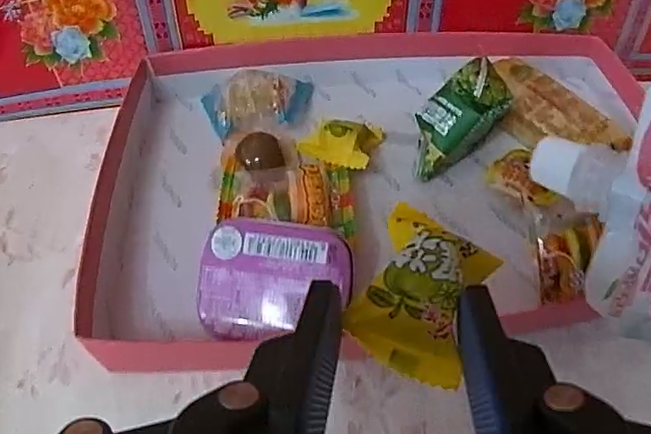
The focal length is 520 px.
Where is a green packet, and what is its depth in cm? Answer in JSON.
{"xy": [462, 115], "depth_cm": 24.3}
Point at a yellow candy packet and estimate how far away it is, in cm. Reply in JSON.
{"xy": [420, 294], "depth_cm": 12.0}
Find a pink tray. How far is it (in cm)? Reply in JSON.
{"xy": [177, 351], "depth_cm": 16.4}
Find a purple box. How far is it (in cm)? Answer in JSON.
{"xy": [271, 276], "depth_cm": 18.4}
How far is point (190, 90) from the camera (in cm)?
28.3
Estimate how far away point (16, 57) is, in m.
0.24
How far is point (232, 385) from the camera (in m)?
0.08
